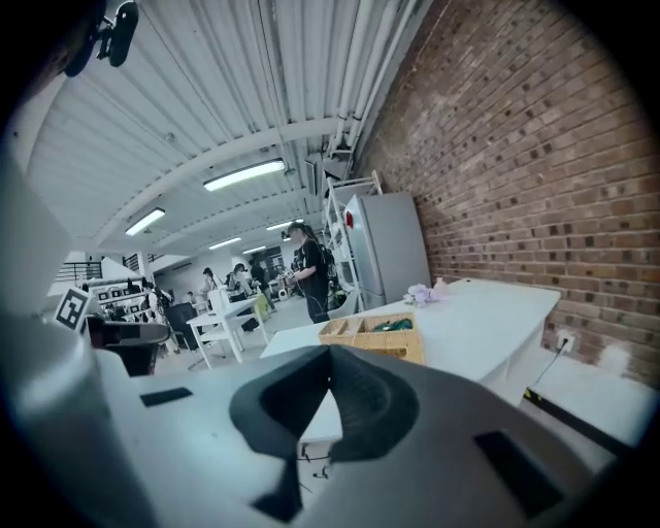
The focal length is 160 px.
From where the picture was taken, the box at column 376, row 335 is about 15 in away.
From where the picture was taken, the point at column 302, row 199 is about 160 in away.
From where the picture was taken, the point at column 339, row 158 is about 85 in away.
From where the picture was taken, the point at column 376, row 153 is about 66 in away.
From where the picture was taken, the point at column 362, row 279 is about 63 in away.
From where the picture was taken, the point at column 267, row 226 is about 170 in away.
